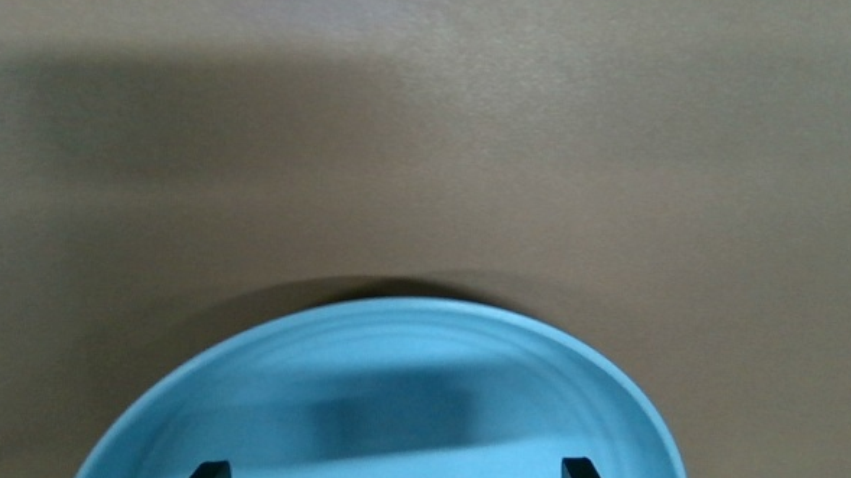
fingertip offset to the round light-blue plastic plate at (257,406): 4.2cm left / 1.6cm up / 0.6cm forward
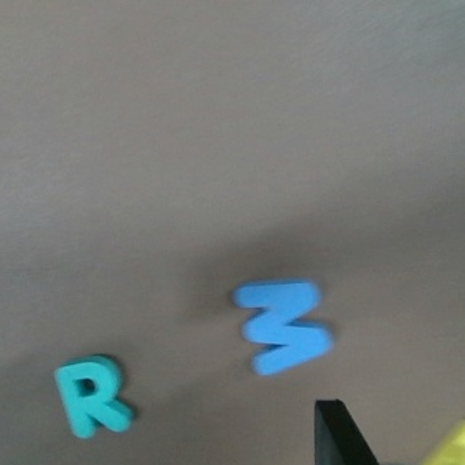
fingertip offset to the yellow letter at (458,461): 11.9cm right / 4.8cm down / 5.0cm forward
